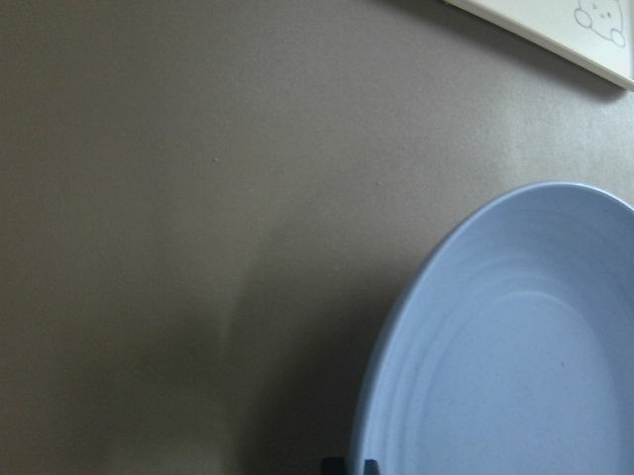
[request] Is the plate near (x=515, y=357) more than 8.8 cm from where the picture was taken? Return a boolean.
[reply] True
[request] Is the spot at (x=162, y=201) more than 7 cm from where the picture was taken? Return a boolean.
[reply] True
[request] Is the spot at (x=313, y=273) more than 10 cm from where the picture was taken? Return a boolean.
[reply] True
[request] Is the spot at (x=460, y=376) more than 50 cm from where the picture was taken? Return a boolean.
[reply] False
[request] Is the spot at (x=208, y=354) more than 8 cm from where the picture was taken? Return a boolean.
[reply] True
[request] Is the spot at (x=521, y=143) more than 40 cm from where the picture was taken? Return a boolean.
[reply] False
